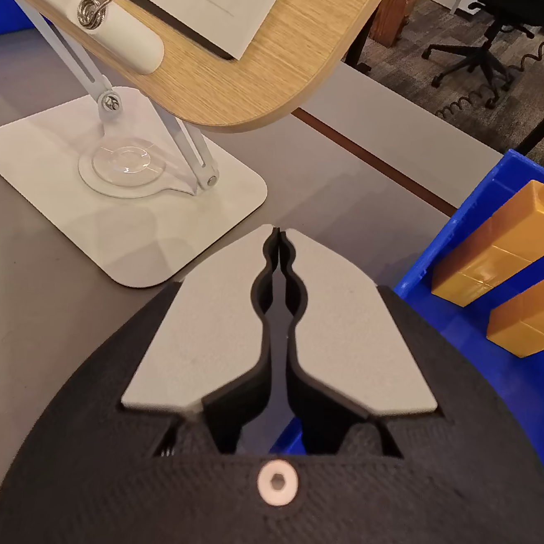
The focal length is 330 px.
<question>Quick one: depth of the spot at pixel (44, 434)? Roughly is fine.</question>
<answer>6cm</answer>
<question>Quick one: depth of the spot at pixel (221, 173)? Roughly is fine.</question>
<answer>32cm</answer>
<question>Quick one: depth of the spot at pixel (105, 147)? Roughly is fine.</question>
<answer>30cm</answer>
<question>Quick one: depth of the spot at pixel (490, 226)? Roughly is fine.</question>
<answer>24cm</answer>
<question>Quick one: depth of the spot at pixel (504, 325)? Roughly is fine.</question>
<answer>27cm</answer>
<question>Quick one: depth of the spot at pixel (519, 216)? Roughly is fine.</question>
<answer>21cm</answer>
